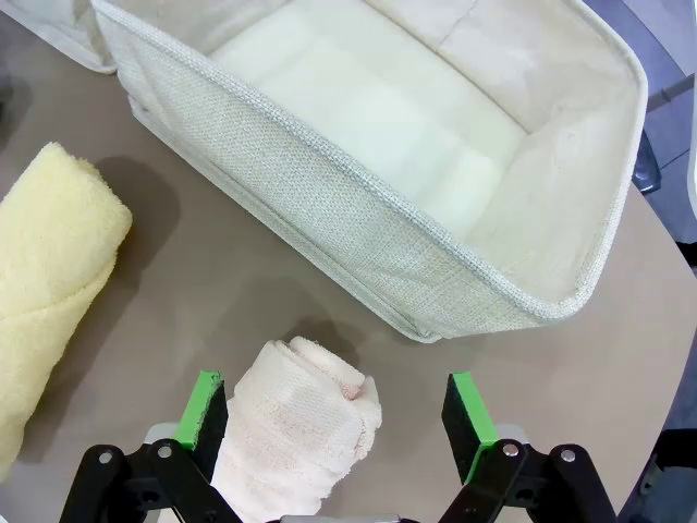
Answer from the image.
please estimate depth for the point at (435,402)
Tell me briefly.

Its depth is about 25 cm.

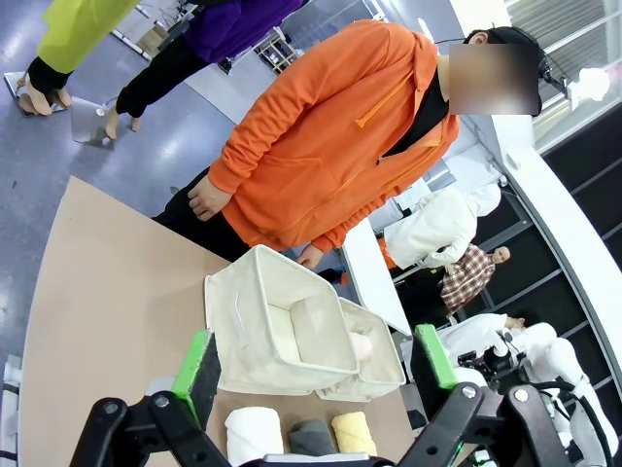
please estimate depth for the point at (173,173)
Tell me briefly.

Its depth is about 207 cm.

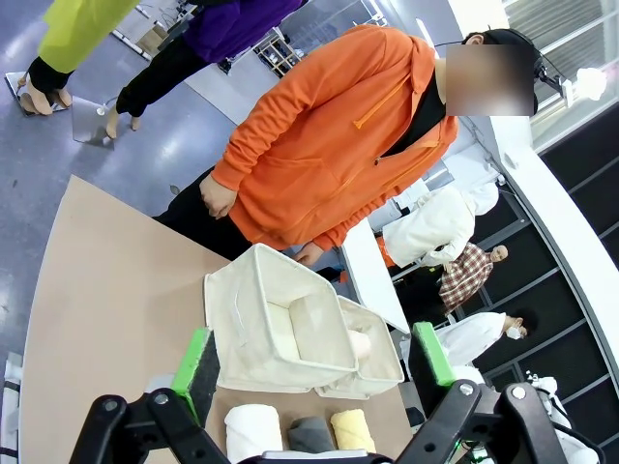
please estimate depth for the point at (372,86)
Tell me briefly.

Its depth is about 65 cm.

